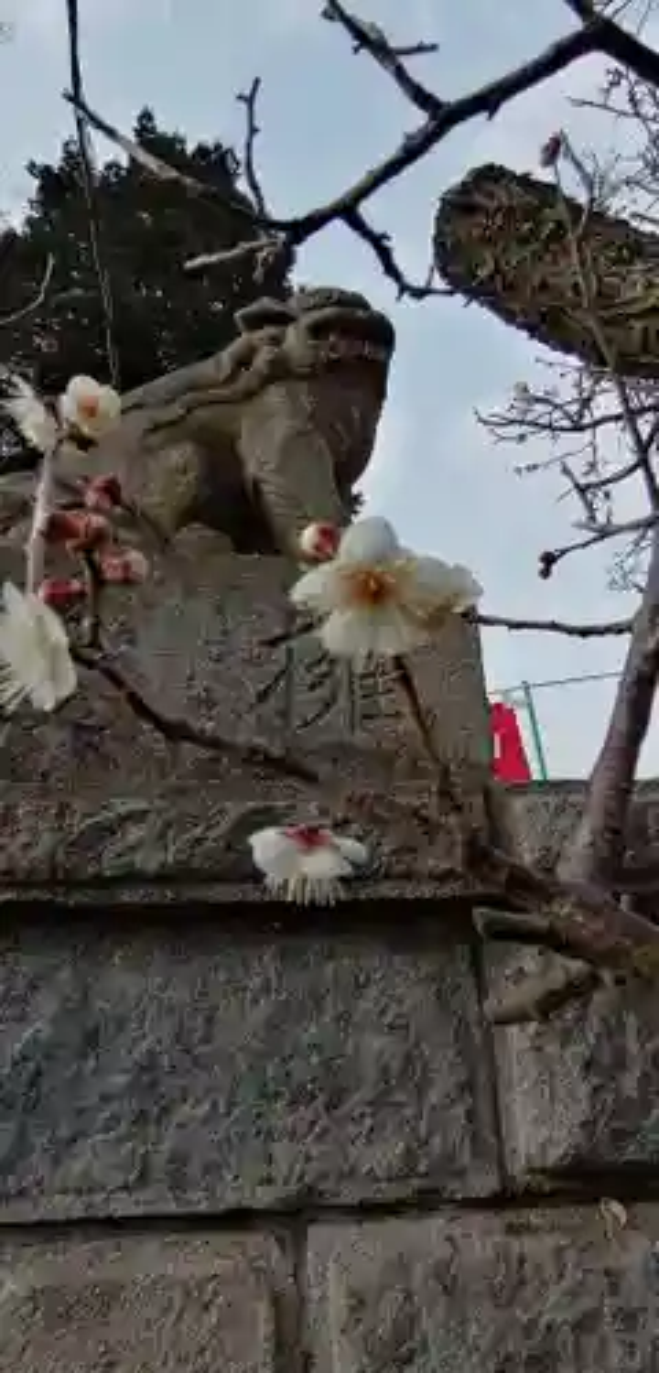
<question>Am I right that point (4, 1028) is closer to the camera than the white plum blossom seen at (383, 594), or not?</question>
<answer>No.</answer>
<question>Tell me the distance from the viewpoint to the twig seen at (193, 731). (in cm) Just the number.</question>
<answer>47.7</answer>
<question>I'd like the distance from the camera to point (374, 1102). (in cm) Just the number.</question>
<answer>61.1</answer>
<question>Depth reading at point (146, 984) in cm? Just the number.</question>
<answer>62.4</answer>
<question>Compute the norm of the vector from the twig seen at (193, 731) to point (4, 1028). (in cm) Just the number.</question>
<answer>17.1</answer>
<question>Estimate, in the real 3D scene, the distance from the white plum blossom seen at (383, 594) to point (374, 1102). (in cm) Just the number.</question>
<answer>20.6</answer>
